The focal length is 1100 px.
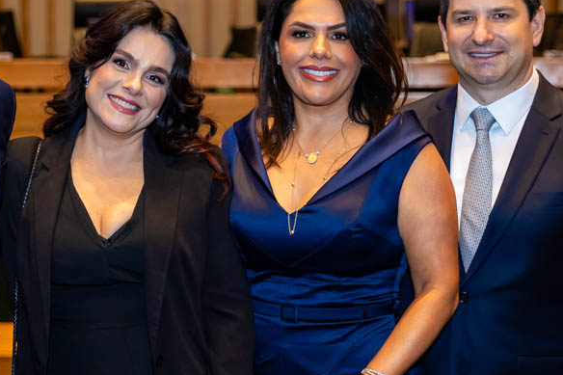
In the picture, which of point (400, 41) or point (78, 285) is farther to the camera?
point (400, 41)

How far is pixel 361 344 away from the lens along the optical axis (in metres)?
1.97

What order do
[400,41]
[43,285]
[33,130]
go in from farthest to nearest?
1. [400,41]
2. [33,130]
3. [43,285]

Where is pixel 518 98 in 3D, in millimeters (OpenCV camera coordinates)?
(445, -167, 2148)

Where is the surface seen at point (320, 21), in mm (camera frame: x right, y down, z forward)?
(68, -296, 1997)

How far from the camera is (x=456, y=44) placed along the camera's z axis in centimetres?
215

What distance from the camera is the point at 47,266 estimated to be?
1837 mm

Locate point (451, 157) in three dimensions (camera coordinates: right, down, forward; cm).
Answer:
(32, -6, 216)

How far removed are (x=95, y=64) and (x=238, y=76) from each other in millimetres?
3914

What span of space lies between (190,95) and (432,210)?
49cm

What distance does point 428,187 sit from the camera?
196 centimetres

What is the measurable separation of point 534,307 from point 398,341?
273 millimetres

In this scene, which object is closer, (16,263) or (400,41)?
(16,263)

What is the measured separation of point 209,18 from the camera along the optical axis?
29.2 ft

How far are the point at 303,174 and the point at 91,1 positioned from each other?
462cm

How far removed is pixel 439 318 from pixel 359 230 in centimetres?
20

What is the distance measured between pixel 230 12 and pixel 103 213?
7141 mm

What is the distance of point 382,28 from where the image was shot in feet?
6.67

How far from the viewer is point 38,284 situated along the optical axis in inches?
72.3

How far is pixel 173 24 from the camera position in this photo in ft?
6.57

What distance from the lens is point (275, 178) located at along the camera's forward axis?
80.3 inches

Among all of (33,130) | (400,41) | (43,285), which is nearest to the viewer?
(43,285)

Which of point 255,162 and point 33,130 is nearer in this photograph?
point 255,162
